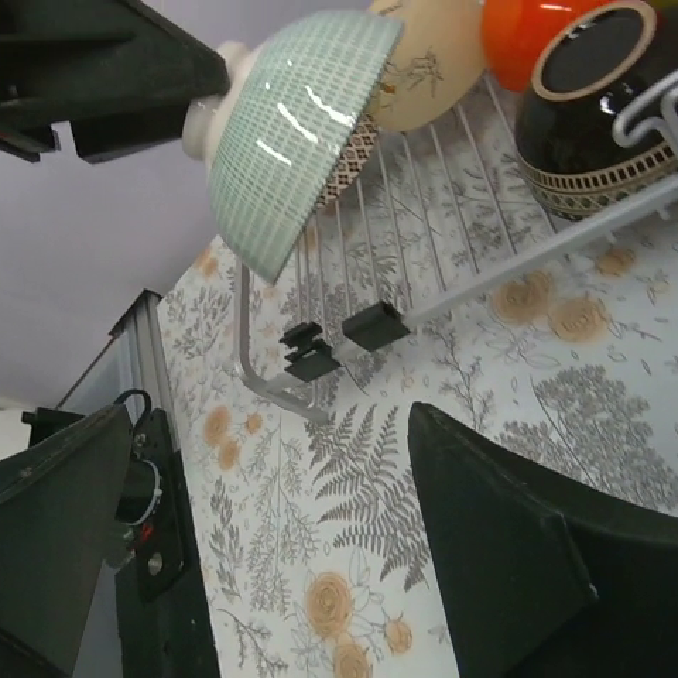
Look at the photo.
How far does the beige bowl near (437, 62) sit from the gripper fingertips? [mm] 341 millimetres
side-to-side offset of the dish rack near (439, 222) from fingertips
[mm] 129 millimetres to the right
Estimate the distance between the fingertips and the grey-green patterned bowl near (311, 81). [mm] 107 millimetres
